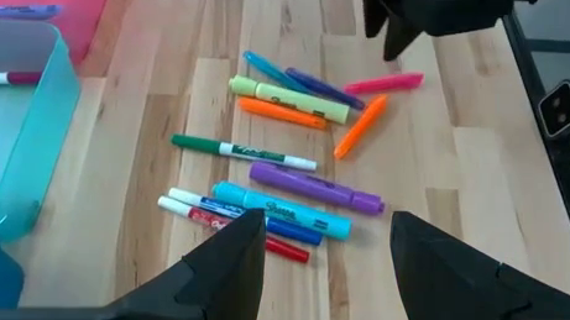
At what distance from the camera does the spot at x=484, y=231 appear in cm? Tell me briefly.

35.0 cm, roughly.

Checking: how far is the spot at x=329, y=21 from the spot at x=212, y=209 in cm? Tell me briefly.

Straight line: 26.3 cm.

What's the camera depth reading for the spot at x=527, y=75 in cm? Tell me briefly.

Maybe 43.8 cm.

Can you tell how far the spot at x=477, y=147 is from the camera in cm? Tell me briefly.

I'd say 39.1 cm.

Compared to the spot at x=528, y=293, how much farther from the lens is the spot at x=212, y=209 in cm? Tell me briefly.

By about 28.0 cm.

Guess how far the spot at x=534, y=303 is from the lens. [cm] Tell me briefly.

Depth: 6.0 cm.

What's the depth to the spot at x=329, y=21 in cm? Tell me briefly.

The depth is 46.6 cm.

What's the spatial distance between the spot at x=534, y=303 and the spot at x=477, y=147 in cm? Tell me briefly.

My estimate is 36.7 cm.

